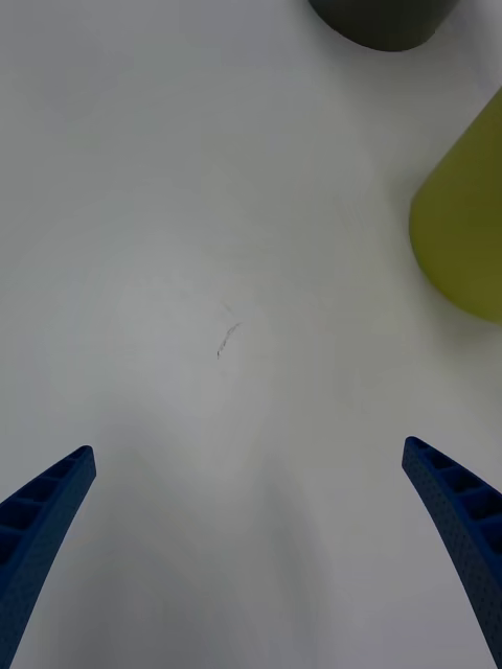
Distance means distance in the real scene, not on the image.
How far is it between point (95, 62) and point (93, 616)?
40.5cm

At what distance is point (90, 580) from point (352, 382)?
22.3cm

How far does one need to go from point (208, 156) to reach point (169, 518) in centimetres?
27.7

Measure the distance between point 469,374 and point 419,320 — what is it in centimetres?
6.2

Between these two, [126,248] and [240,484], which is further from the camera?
[126,248]

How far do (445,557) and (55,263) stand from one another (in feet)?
1.17

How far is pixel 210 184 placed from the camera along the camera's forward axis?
33.0 cm

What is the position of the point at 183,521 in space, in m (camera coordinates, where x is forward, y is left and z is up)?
(0.268, 0.041, -0.120)

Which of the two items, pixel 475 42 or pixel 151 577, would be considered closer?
pixel 151 577

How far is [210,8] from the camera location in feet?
1.22

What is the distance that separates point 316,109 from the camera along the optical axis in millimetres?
371

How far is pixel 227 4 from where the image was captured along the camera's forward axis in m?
0.38

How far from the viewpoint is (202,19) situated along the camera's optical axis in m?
0.37

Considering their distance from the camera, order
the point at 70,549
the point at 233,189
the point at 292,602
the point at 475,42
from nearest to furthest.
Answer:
the point at 70,549 → the point at 292,602 → the point at 233,189 → the point at 475,42

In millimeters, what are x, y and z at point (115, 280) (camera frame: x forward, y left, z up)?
(294, 94, 41)

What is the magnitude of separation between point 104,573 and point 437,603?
0.24 m

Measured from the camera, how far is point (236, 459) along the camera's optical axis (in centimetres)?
28.5

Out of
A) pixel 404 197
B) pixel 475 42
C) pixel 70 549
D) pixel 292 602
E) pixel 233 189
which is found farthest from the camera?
pixel 475 42

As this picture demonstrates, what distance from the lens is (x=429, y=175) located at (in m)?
0.38

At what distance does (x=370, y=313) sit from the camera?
33.6 cm

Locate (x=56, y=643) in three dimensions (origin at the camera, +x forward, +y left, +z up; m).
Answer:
(0.239, 0.112, -0.180)

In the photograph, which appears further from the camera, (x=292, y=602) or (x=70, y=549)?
(x=292, y=602)

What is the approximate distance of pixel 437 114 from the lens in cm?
39.8
